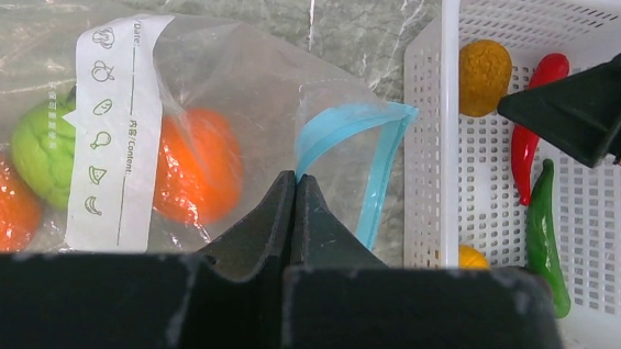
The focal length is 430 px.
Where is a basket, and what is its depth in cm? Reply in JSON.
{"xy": [500, 11], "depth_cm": 35.5}
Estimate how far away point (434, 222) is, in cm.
32.1
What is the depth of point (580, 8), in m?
0.363
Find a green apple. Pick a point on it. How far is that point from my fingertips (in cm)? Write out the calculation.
Where the fingertips would meet: pixel (300, 183), depth ≈ 14.9 cm
Green apple: pixel (44, 137), depth ≈ 23.0 cm
Ahead = object depth - fingertip depth = 23.0 - 14.9 = 8.1 cm
Right of the fingertips ≈ -14.2 cm
Down from the fingertips ≈ -1.5 cm
Straight-line distance = sqrt(ahead^2 + right^2 + down^2) = sqrt(8.1^2 + (-14.2)^2 + (-1.5)^2) = 16.4 cm
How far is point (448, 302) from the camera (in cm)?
3.2
